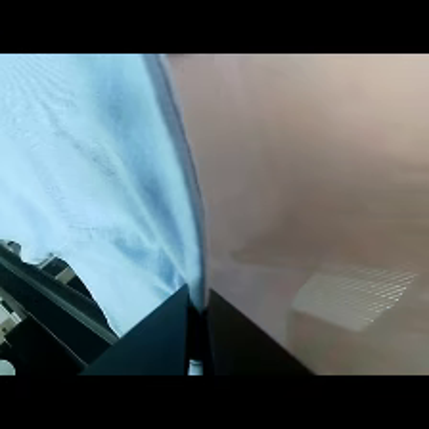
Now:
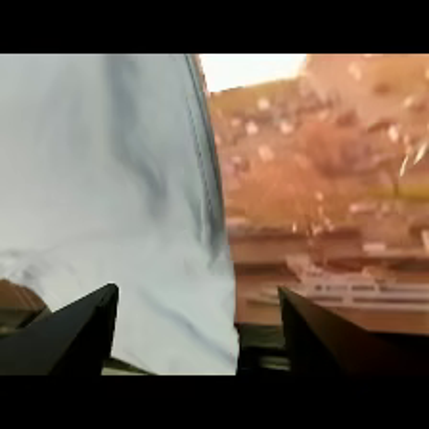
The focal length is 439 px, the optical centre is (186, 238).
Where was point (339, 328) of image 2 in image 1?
on the gripper
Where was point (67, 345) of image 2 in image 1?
on the gripper
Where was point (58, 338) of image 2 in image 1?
on the gripper
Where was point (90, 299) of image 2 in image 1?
on the gripper
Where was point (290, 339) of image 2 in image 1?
on the gripper
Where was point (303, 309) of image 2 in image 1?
on the gripper
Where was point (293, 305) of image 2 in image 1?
on the gripper
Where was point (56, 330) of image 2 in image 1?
on the gripper
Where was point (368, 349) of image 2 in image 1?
on the gripper
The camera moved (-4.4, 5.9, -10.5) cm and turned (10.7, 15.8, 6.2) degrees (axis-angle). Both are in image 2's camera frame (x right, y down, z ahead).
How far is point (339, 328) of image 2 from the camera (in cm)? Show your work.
Same point in image 1: it moves with the camera, so can't triangulate
Depth ≈ 15.3 cm
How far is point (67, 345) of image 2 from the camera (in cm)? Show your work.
Same point in image 1: it moves with the camera, so can't triangulate
Depth ≈ 14.6 cm
